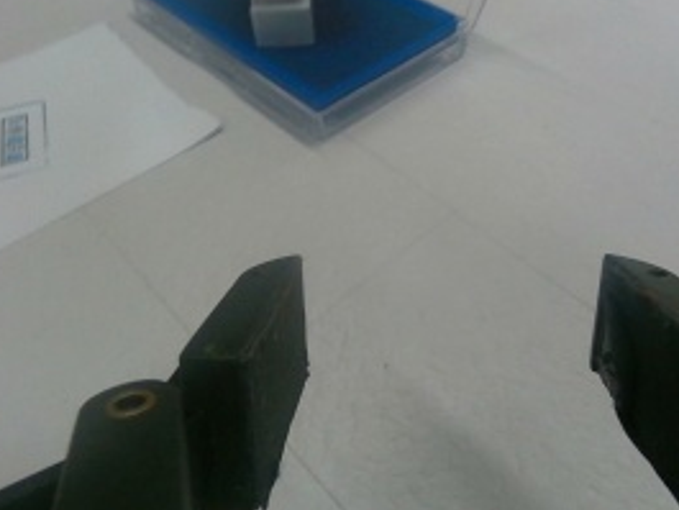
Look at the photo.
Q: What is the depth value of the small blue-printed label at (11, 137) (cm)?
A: Somewhere near 23.2 cm.
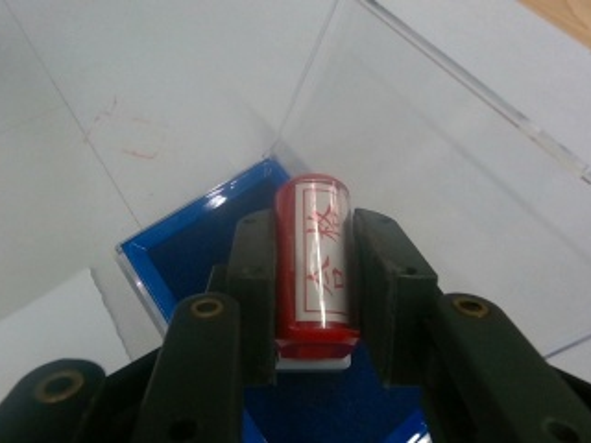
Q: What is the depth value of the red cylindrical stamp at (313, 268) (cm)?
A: Somewhere near 8.8 cm.
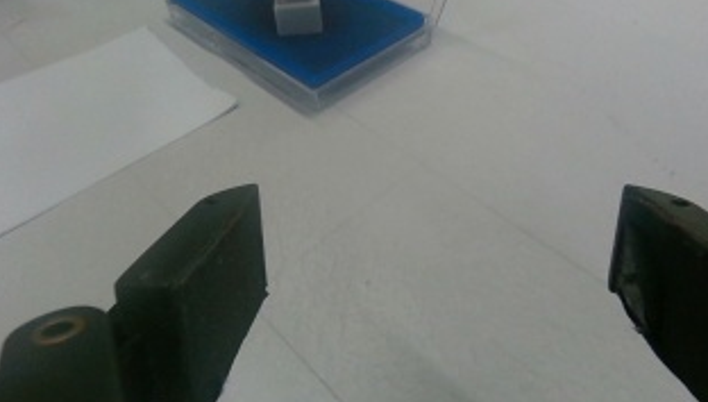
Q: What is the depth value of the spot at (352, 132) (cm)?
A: Somewhere near 23.1 cm.
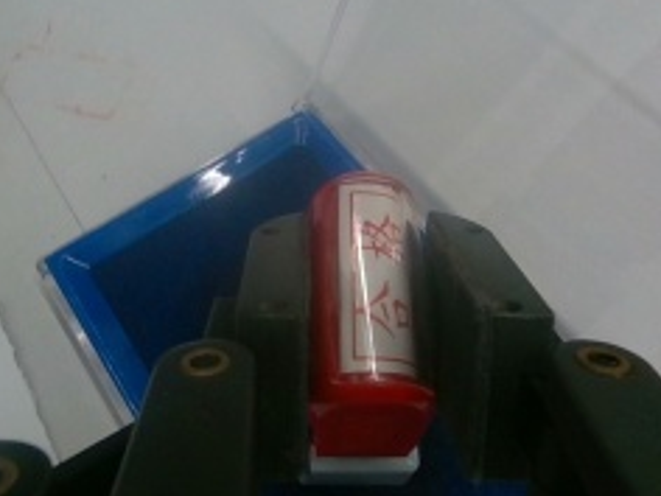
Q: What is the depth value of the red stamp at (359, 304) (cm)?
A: Somewhere near 8.9 cm.
